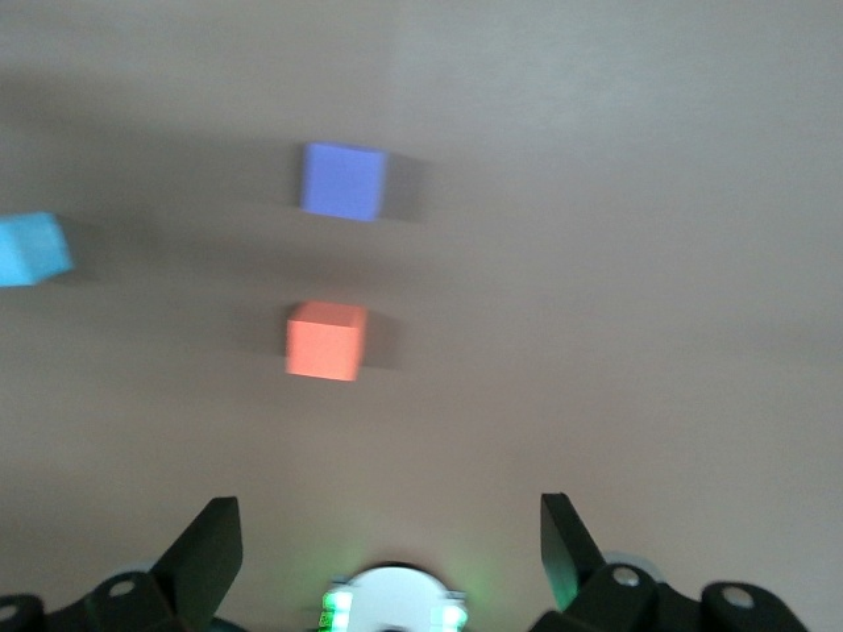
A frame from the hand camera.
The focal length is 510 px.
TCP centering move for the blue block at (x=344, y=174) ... 6 centimeters to the left, 15 centimeters up.
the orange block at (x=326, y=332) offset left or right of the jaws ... 8 centimeters to the left.
